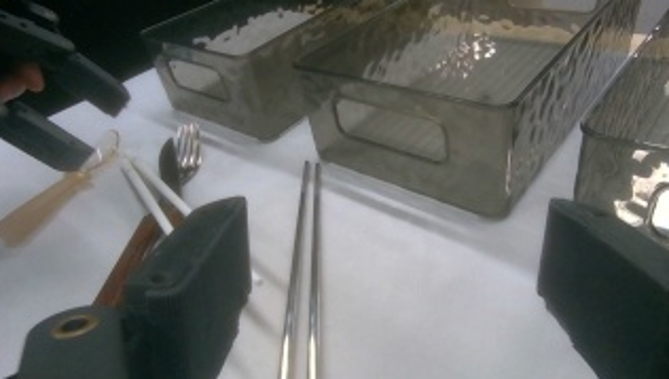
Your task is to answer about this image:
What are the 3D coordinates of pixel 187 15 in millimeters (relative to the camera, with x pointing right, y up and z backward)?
(-142, 168, -453)

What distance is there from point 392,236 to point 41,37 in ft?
0.79

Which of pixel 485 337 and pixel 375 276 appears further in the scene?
pixel 375 276

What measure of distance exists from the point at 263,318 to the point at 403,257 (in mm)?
83

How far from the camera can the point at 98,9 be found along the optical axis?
612mm

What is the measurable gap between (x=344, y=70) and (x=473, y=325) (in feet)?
0.69

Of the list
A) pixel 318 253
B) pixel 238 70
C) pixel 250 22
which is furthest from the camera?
pixel 250 22

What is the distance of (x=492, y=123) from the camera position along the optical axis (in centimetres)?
22.7

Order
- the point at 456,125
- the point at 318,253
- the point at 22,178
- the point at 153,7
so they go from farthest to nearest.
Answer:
1. the point at 153,7
2. the point at 22,178
3. the point at 318,253
4. the point at 456,125

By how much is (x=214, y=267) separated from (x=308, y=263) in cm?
19.4

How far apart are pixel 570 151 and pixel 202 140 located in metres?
0.29

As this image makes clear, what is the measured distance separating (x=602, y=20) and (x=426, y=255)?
19.5cm

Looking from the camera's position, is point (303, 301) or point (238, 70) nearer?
point (303, 301)

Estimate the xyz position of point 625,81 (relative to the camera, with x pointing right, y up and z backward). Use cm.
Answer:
(15.0, 5.6, -23.0)

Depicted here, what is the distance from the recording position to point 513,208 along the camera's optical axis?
10.60 inches

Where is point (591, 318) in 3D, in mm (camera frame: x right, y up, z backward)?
(47, -24, -82)

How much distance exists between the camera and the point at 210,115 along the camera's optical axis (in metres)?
0.42

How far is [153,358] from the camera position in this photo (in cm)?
6.6

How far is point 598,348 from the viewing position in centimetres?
8.0

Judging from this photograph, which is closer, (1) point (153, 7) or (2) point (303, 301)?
(2) point (303, 301)

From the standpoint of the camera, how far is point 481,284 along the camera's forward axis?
23.3 centimetres

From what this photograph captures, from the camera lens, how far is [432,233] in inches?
10.57

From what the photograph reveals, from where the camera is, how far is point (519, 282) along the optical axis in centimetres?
23.0
